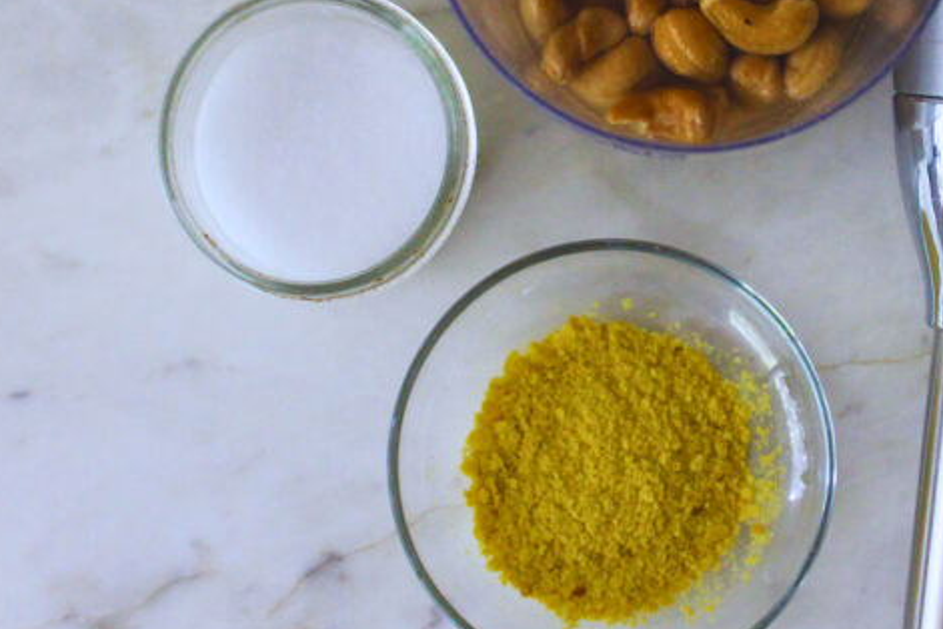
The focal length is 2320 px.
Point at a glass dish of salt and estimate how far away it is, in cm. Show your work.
Pixel: (317, 143)
Edges: (165, 111), (473, 175)
Size in the image = √((473 - 165)² + (175 - 111)²) = 315 px
True size ≈ 6.8 cm
Distance = focal length · true size / size in the image = 2320 · 6.8 / 315 = 50.1 cm
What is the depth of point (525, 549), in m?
0.499
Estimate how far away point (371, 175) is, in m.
0.503
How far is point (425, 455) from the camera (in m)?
0.509
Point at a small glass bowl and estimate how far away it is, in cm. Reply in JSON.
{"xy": [657, 309], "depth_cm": 51.5}
